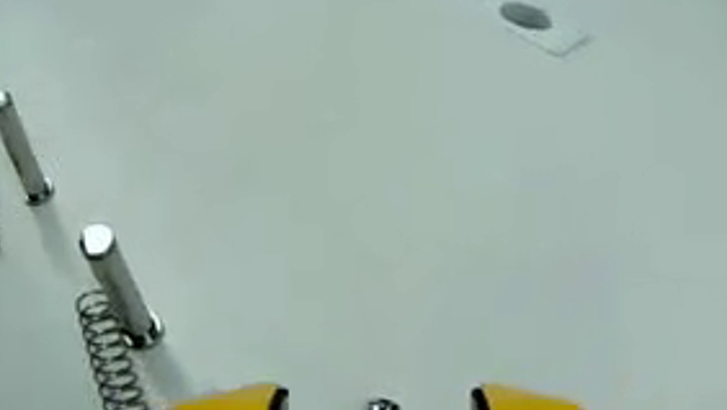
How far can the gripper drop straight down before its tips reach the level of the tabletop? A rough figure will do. 53mm.
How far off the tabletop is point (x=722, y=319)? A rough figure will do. 0mm.
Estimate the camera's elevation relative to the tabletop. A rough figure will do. 181mm.
